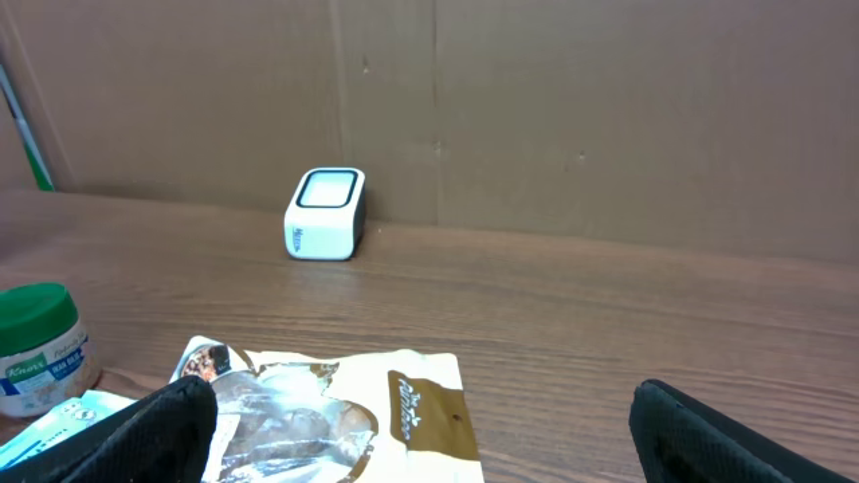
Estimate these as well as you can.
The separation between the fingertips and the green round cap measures 36.7 centimeters.
